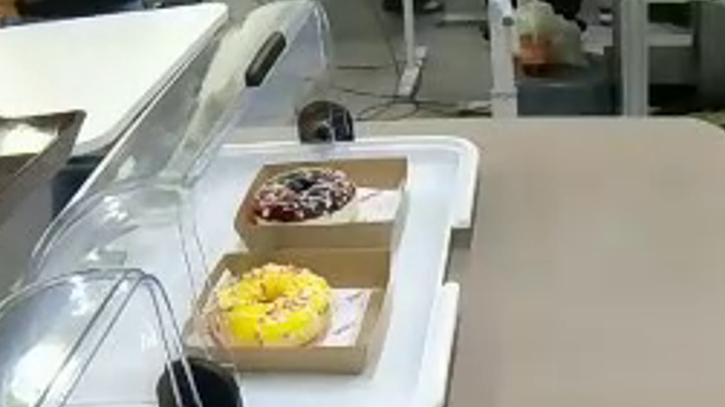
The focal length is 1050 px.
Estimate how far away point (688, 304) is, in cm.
77.5
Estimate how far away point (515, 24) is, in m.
2.698
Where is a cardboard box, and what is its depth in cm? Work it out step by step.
Position in the image: (348, 269)
Opposite edges: (194, 311), (382, 311)
Apparent size = 382 - 194 = 188 px
Physical size ≈ 14.3 cm
Depth = focal length · physical size / apparent size = 1050 · 14.3 / 188 = 79.9 cm
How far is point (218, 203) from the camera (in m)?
0.993
